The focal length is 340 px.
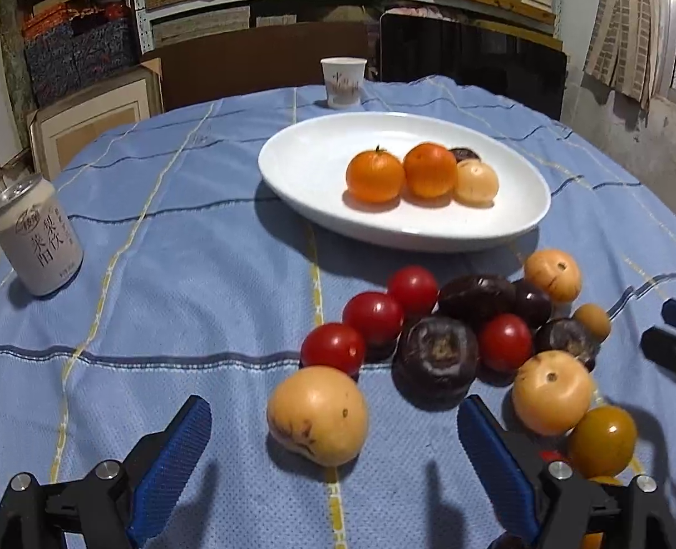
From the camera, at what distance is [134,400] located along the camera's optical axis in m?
0.148

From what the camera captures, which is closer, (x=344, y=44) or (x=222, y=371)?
(x=222, y=371)

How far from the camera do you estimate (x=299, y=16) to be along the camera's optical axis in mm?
1116

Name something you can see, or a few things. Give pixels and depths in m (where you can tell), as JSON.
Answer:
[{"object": "pale fruit", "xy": [317, 416], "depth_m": 0.114}, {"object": "white plate", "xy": [516, 220]}, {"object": "small yellow tomato", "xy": [601, 440], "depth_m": 0.103}]

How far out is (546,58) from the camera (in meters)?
1.191

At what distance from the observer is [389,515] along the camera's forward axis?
4.45 inches

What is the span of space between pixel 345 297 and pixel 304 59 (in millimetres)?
1298

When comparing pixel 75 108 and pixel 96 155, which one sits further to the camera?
pixel 75 108

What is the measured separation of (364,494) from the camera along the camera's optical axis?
0.393ft

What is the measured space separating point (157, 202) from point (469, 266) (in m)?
0.287

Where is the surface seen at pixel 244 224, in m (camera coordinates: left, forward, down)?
(0.073, 0.262, -0.040)

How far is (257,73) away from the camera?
115.1cm

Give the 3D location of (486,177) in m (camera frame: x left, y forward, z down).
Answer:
(-0.124, 0.261, -0.084)

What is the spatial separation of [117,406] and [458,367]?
175mm

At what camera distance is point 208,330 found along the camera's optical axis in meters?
0.185

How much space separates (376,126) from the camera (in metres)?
0.372

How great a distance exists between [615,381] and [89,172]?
60.3cm

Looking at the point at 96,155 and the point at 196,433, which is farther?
the point at 96,155
